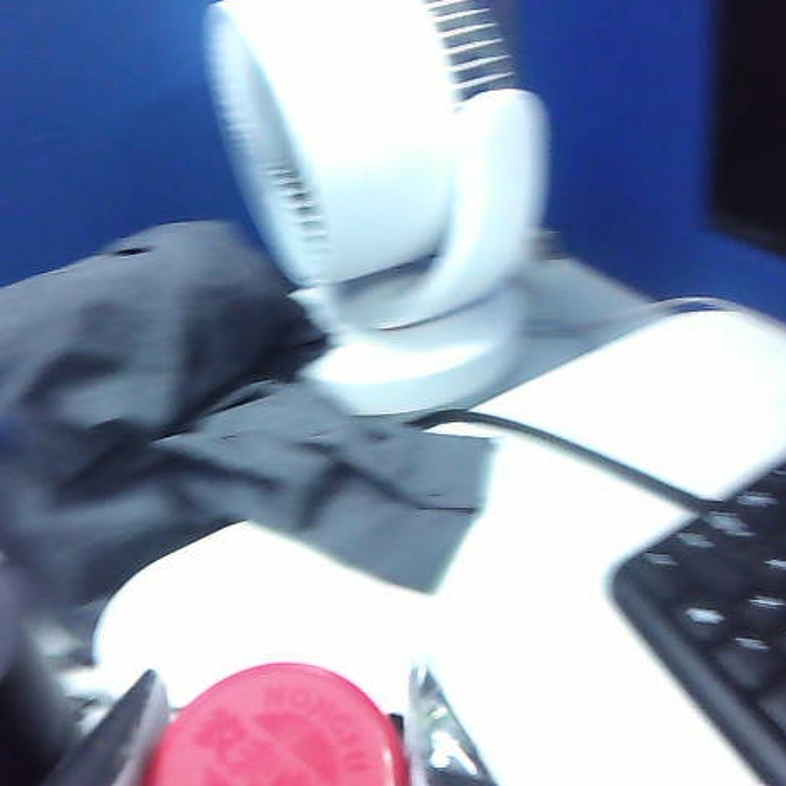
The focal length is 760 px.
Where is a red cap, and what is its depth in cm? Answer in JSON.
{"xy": [277, 723], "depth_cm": 8.7}
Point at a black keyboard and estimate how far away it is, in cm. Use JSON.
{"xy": [758, 602], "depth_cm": 32.5}
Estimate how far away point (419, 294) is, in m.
0.546
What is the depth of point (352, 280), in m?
0.605
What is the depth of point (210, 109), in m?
0.601
